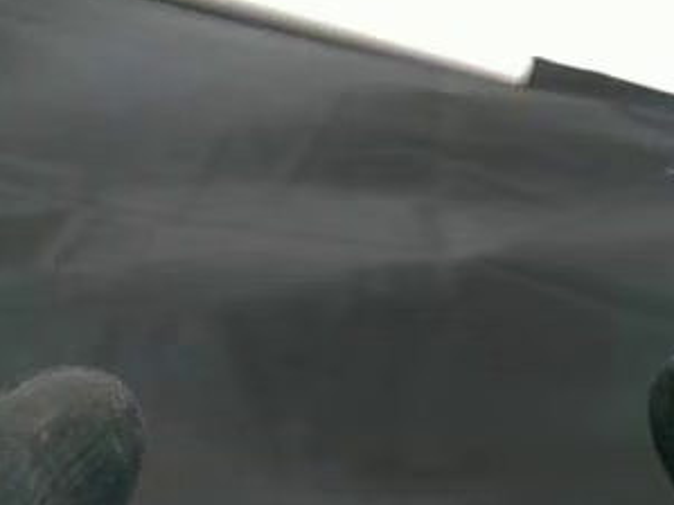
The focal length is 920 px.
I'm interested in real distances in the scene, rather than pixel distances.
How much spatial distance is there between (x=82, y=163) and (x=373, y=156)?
0.123m

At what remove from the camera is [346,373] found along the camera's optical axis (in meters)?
0.212

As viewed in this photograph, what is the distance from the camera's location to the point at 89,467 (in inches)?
3.20

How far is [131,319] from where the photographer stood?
210 millimetres

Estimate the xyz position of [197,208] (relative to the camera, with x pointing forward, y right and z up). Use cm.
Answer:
(27.4, -4.2, 1.3)

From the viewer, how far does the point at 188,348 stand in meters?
0.205

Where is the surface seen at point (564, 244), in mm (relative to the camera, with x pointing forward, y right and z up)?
(324, 80, 3)

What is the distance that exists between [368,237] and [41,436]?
21.5 centimetres

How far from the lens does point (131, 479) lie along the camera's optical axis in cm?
9.2

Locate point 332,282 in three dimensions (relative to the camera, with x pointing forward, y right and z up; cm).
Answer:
(25.2, -0.1, -0.8)

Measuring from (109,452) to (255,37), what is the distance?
418mm

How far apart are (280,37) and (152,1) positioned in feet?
0.235

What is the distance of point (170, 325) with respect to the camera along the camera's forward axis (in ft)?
0.696

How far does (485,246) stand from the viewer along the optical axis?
303 mm

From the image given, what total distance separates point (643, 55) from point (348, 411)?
440 mm

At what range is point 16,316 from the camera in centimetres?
19.8

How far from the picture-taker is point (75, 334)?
7.82 inches
